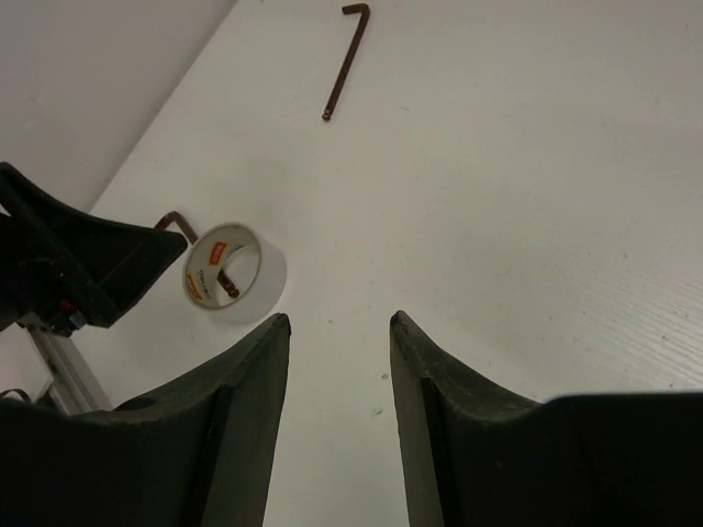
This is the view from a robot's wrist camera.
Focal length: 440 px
To line the tape roll up horizontally with the brownish hex key @ (353, 52) in the image, which way should it not slide, left or right?
=> Left
The gripper is over the tape roll and must go to the brownish hex key @ (353, 52). Which way across the image should it move, right or left?
=> Right
